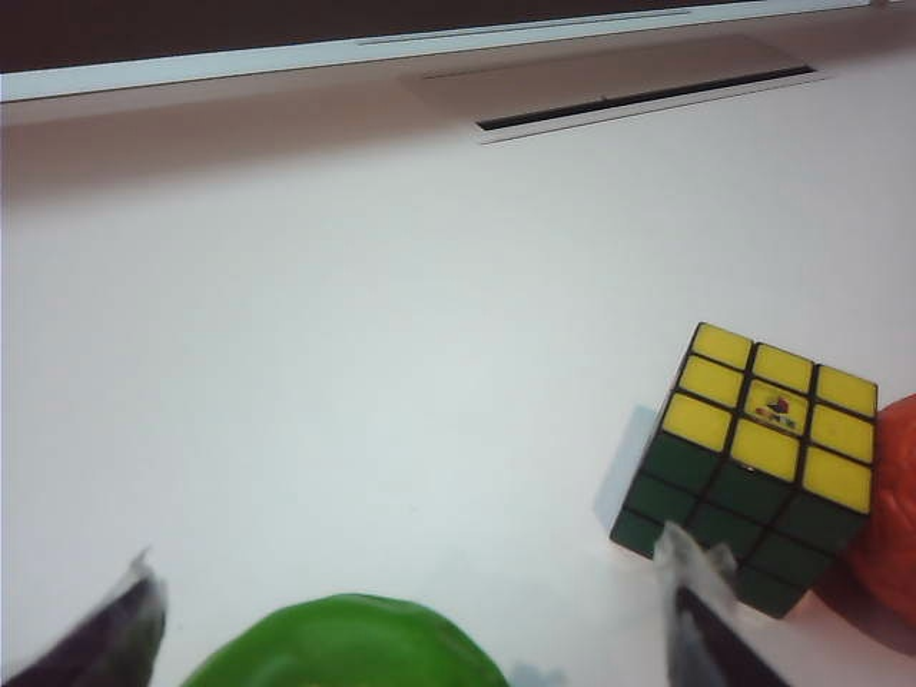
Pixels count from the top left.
Give the straight-line distance between the cube at (759, 454) and the tool tip. (Unit: centimetres)
=> 12.0
